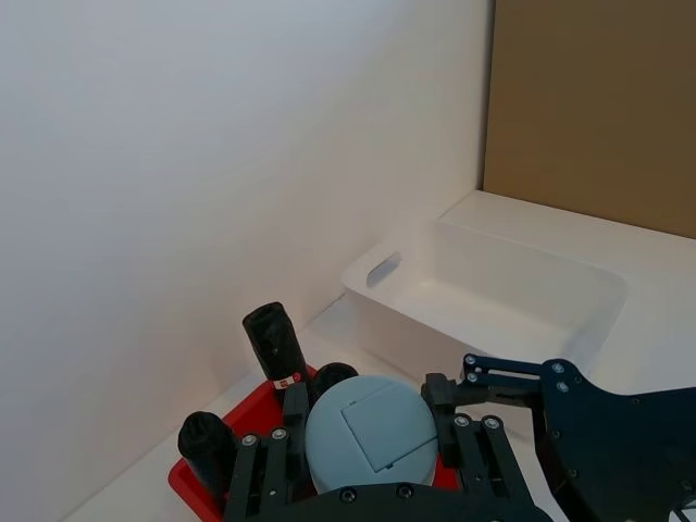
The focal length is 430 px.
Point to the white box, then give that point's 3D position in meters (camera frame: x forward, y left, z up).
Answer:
(511, 288), at (0.598, -0.225, -0.048)

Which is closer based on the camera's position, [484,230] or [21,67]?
[21,67]

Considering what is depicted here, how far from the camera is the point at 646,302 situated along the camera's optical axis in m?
0.603

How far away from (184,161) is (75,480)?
34.2 centimetres

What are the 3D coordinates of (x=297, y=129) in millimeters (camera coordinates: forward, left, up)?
(515, 64, 150)

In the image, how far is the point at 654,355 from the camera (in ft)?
1.739

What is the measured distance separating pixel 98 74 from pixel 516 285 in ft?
1.748

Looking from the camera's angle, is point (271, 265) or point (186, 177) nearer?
point (186, 177)

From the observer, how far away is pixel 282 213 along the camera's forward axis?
1.764 ft

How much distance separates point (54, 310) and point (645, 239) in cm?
83.6

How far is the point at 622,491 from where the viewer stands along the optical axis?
6.51 inches

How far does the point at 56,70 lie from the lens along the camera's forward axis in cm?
32.1

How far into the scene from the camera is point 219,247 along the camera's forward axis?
48.0 cm

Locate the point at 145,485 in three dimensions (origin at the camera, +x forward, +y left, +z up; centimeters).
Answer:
(46.3, 22.4, -25.2)

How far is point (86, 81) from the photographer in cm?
33.7

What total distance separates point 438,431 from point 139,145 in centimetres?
35.6

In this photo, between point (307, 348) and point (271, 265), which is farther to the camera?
point (307, 348)

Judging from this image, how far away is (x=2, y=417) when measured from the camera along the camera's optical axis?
361 millimetres
